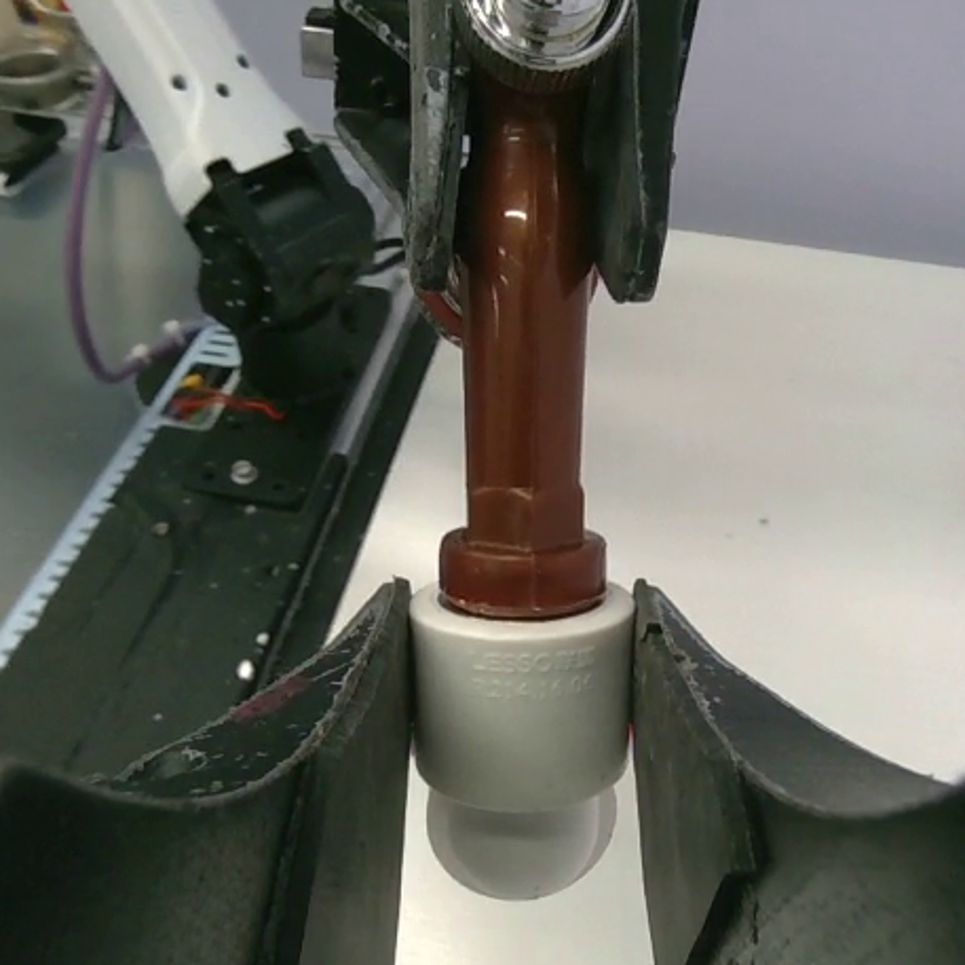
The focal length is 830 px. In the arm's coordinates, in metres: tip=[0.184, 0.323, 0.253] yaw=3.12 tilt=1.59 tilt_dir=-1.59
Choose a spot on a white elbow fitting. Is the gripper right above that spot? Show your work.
White elbow fitting: at (522, 699)
Going straight down, the gripper lands at: (532, 609)
Offset right in the picture ≈ -0.001 m
Offset up in the picture ≈ -0.024 m
Picture right, in the arm's axes = (cos(yaw), sin(yaw)) = (cos(3.12), sin(3.12)) = (-1.000, 0.022)
Picture up, in the arm's axes = (-sin(yaw), cos(yaw)) = (-0.022, -1.000)
Move = offset right × picture right + offset up × picture up = -0.001 × (-1.000, 0.022) + (-0.024) × (-0.022, -1.000) = (0.002, 0.024) m
New position = tip + move = (0.184, 0.323) + (0.002, 0.024) = (0.186, 0.347) m
Length of the move = √(0.002² + 0.024²) = 0.024 m
Lined up (within 0.02 m)? 0.024 ≥ 0.02, so no
